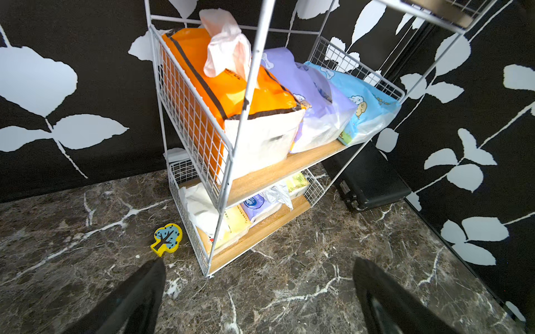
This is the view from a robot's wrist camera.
You point straight at the lilac pack at (x=307, y=95) after moving 5 cm right and 5 cm up.
The orange-and-white box at (x=231, y=95) lies ahead of the gripper tips, along the gripper axis, by 9 cm.
In the end effector frame, the vertical misalignment between the approach axis and the orange-and-white box at (x=231, y=95) is 6 cm up.
